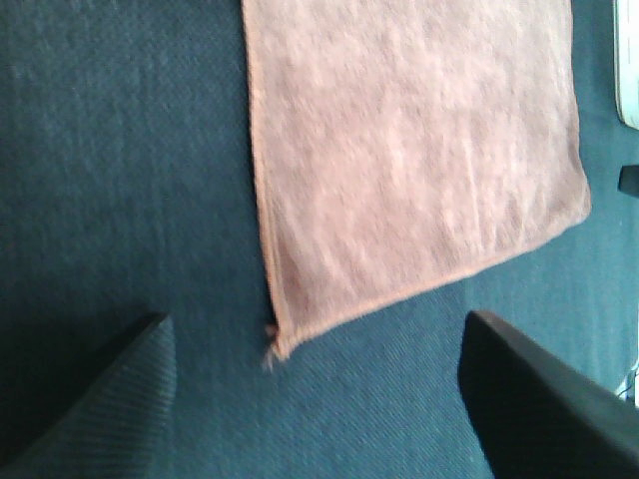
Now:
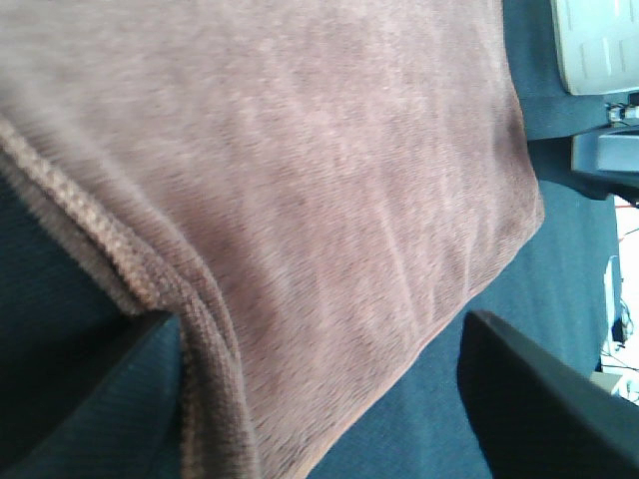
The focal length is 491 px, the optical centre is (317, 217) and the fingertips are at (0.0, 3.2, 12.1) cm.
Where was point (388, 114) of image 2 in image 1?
[480, 76]
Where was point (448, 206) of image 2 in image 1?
[514, 167]
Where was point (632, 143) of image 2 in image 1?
out of view
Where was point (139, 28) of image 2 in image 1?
out of view
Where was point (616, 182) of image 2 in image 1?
out of view
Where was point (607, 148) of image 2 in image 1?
out of view
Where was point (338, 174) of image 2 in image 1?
[442, 104]
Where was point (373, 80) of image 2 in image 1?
[472, 46]
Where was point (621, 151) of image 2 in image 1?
out of view
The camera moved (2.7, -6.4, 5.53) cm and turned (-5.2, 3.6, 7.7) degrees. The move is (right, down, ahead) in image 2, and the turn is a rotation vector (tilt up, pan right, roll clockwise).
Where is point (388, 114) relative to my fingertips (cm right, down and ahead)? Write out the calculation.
Same point in image 1: (480, 76)
Lens distortion: small
Without the rotation = (480, 76) rotated by (5.2, -3.6, -7.7) degrees = (428, 10)
Parallax in y = 10 - 114 = -104 px
Pixels from centre = 10 - 217 = -207 px
Depth = (focal length * move down - pixels from centre * move ahead) / parallax = (491 * (-6.4) - (-207) * 5.53) / (-104) = (-3142.4 - (-1144.71)) / (-104) = -1997.69 / (-104) = 19.2 cm
Right of the camera = (x - centre x) * depth / focal length = (388 - 317) * 19.2 / 491 = 2.8 cm
Down from the camera = (y - centre y) * depth / focal length = (114 - 217) * 19.2 / 491 = -4.0 cm
From the fingertips = (right, down, depth) - fingertips = (2.8, -4.0, 19.2) - (0.0, 3.2, 12.1) = (2.8, -7.2, 7.1) cm
Between the fingers? no
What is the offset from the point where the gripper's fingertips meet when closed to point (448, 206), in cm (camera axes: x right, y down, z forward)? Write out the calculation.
Same point in image 1: (514, 167)
Lens distortion: small
Without the rotation = (514, 167) rotated by (5.2, -3.6, -7.7) degrees = (471, 99)
Parallax in y = 99 - 206 = -107 px
Pixels from centre = 99 - 217 = -118 px
Depth = (focal length * move down - pixels from centre * move ahead) / parallax = (491 * (-6.4) - (-118) * 5.53) / (-107) = (-3142.4 - (-652.54)) / (-107) = -2489.86 / (-107) = 23.3 cm
Right of the camera = (x - centre x) * depth / focal length = (448 - 317) * 23.3 / 491 = 6.2 cm
Down from the camera = (y - centre y) * depth / focal length = (206 - 217) * 23.3 / 491 = -0.5 cm
From the fingertips = (right, down, depth) - fingertips = (6.2, -0.5, 23.3) - (0.0, 3.2, 12.1) = (6.2, -3.7, 11.2) cm
Between the fingers? no
